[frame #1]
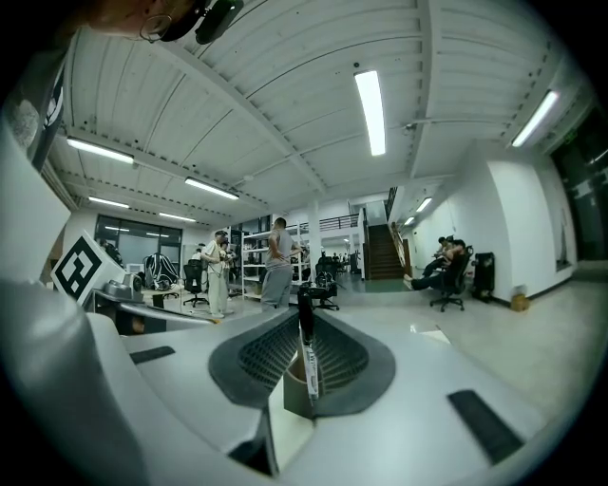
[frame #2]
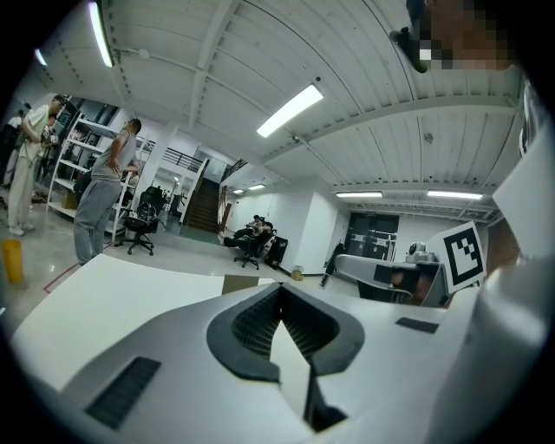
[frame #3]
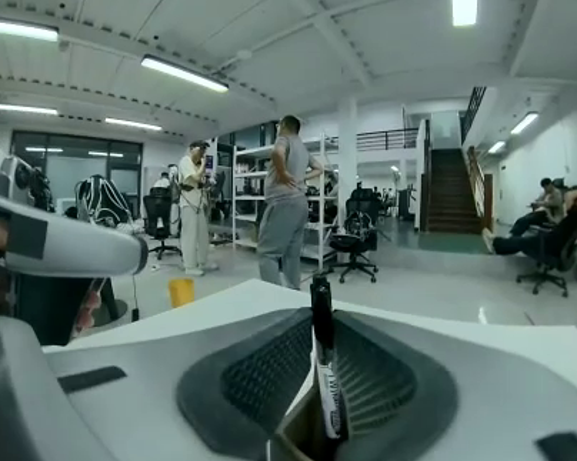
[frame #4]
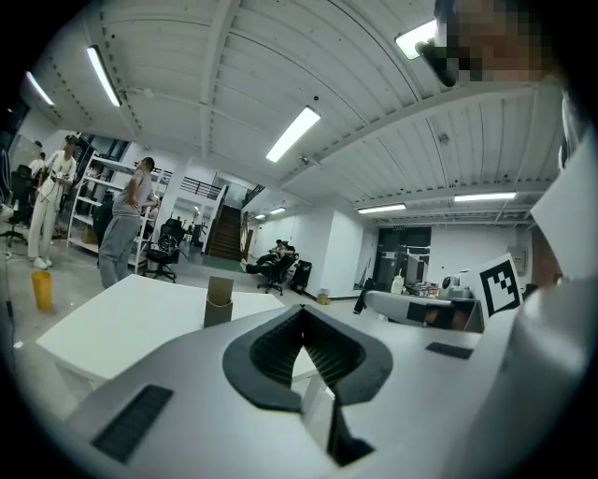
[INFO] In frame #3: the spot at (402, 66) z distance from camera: 7.2 feet.
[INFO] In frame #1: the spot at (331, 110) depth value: 4.7 feet.
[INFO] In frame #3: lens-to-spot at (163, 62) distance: 6.3 feet.
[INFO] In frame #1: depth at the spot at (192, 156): 6.4 feet.
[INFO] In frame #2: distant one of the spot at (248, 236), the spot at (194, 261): The spot at (248, 236).
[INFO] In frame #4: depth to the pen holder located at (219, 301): 1.4 feet.
